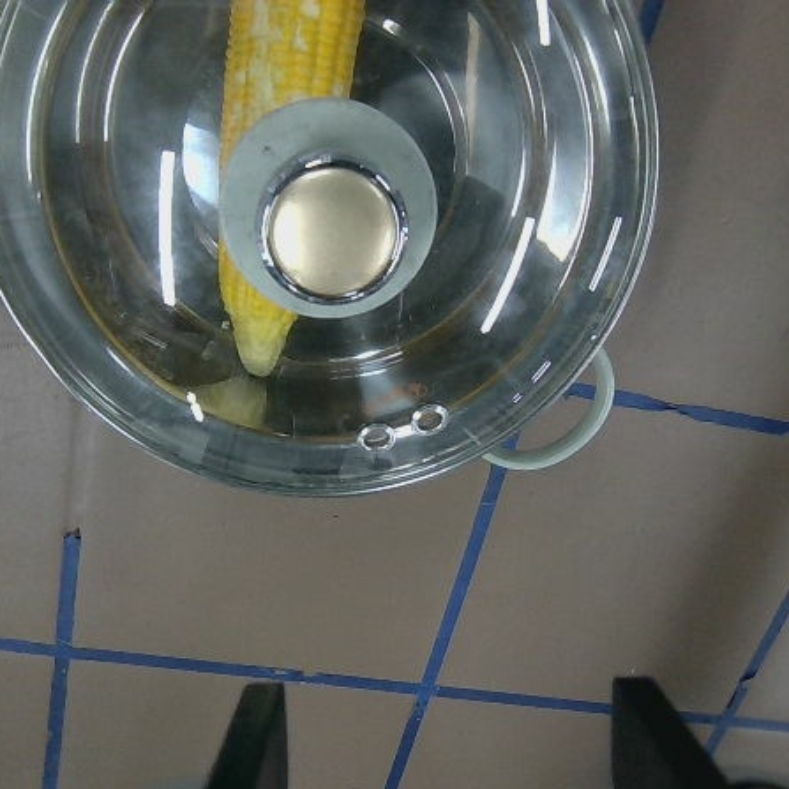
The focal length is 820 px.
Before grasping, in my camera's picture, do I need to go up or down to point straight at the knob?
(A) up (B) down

A

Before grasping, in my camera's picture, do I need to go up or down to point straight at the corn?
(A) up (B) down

A

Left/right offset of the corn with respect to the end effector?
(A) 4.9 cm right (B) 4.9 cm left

B

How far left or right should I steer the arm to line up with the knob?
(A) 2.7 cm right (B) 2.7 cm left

B

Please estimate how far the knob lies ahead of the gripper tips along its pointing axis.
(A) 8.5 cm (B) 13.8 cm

A

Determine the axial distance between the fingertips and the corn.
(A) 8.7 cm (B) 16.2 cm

B

